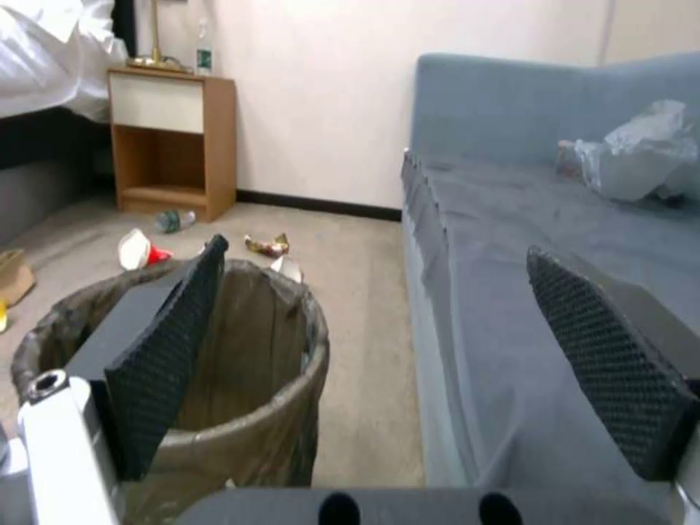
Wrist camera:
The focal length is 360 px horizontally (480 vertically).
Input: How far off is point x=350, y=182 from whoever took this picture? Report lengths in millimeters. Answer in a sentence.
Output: From the viewpoint of this photo, point x=350, y=182 is 1618 mm away.
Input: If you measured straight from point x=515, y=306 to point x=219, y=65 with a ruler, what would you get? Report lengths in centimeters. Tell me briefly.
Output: The 3D distance between point x=515, y=306 and point x=219, y=65 comes to 153 cm.
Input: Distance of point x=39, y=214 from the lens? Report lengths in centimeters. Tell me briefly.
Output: The camera is separated from point x=39, y=214 by 121 cm.
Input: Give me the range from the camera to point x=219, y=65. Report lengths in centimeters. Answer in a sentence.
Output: In this image, the depth of point x=219, y=65 is roughly 150 cm.
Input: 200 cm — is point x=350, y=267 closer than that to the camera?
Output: Yes
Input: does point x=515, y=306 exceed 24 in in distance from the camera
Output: No
